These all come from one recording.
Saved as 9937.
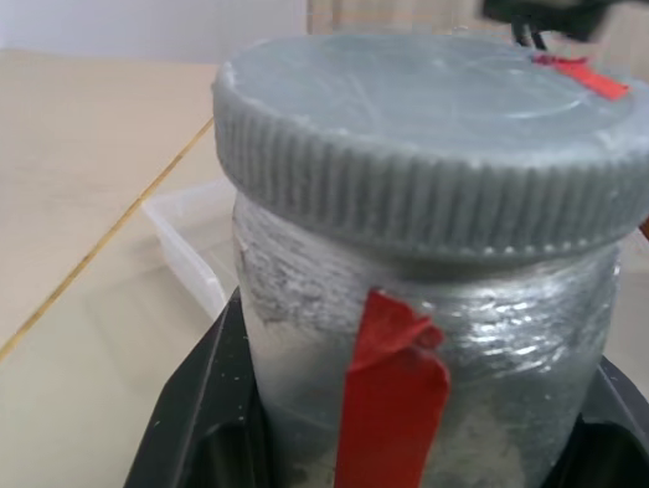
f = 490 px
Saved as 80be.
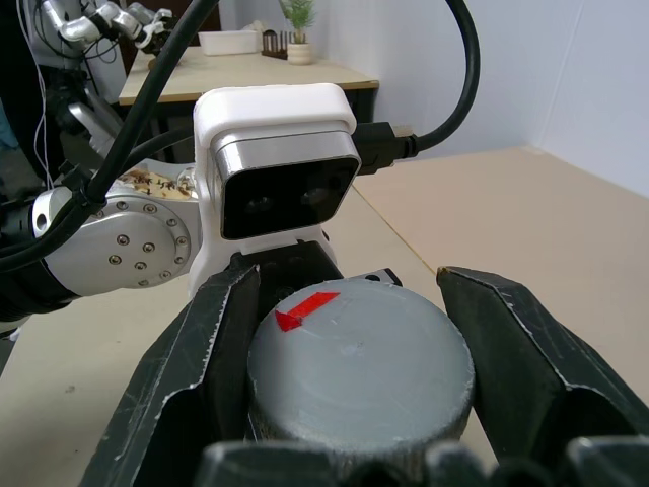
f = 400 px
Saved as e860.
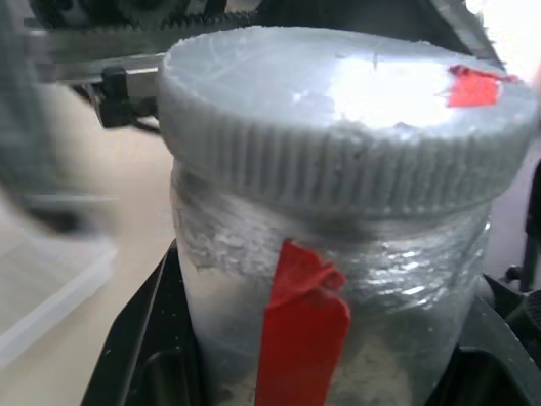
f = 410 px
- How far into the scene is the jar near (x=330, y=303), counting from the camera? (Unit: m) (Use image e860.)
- ~0.055 m
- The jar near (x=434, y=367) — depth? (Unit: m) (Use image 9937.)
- ~0.055 m
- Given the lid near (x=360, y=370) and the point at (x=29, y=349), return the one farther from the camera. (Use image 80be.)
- the point at (x=29, y=349)
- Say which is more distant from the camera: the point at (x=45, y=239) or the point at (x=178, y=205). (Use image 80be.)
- the point at (x=178, y=205)
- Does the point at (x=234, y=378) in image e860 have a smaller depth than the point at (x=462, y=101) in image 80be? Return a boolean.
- true
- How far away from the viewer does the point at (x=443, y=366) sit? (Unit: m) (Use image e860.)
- ~0.062 m
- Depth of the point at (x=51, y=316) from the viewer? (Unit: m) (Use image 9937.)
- ~0.286 m
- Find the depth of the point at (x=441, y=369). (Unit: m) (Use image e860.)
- ~0.062 m
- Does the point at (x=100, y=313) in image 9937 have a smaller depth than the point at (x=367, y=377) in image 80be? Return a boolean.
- false
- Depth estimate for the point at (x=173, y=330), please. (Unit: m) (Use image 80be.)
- ~0.069 m
